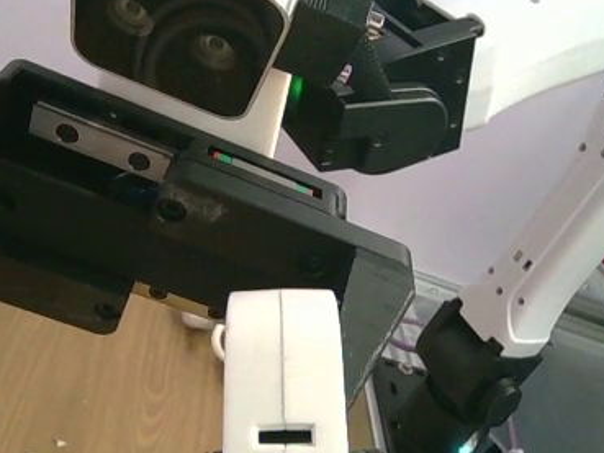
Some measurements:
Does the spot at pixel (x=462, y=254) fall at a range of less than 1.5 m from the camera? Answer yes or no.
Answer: Yes.
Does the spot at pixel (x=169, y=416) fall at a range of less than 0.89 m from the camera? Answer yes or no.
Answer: Yes.
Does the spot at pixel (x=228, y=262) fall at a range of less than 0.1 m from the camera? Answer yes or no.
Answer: No.
